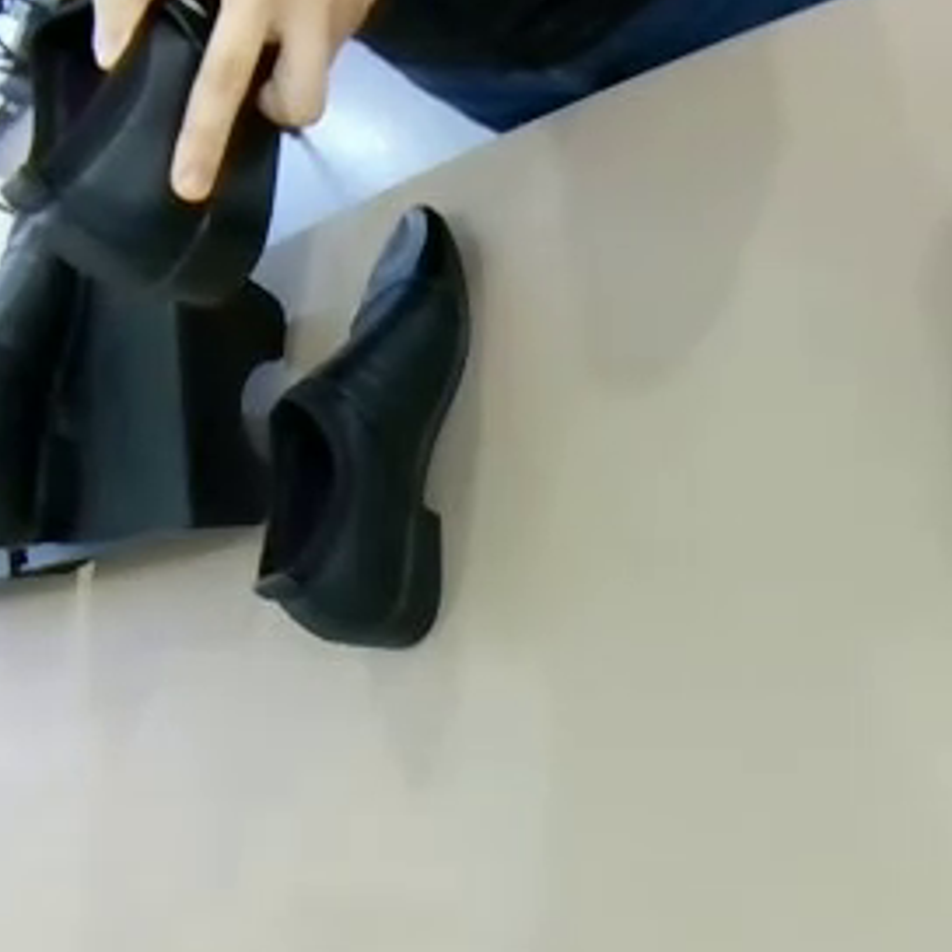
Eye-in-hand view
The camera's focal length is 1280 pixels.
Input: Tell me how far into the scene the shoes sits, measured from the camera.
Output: 64.1 centimetres
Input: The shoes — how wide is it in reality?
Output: 9.2 centimetres
